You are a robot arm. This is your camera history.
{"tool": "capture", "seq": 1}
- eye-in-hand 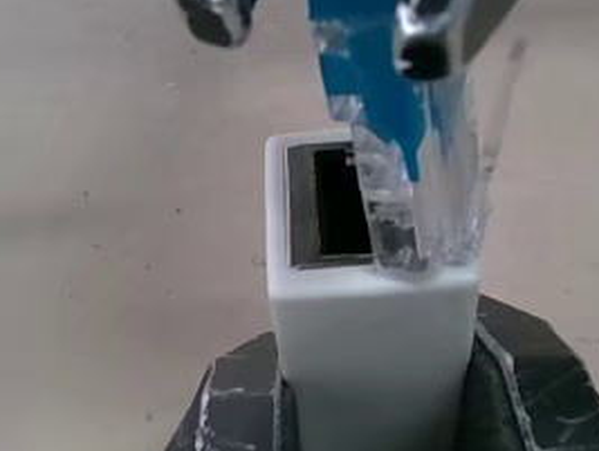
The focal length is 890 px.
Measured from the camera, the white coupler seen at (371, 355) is eight centimetres away.
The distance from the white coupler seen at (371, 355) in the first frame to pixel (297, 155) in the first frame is two centimetres.
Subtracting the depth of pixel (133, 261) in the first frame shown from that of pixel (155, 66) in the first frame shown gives three centimetres.
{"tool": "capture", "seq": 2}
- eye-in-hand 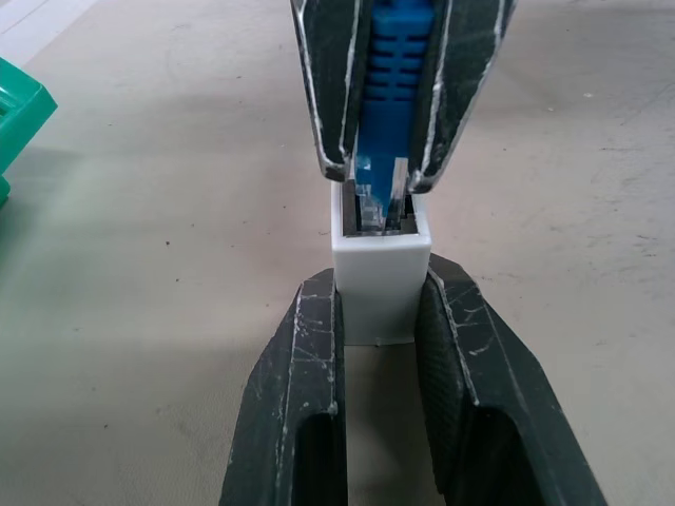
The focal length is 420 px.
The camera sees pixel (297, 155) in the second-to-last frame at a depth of eight centimetres.
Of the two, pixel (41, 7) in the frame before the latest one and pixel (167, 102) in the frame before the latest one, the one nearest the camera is pixel (167, 102) in the frame before the latest one.
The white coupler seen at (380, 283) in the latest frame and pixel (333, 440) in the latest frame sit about three centimetres from each other.
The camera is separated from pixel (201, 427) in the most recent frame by eight centimetres.
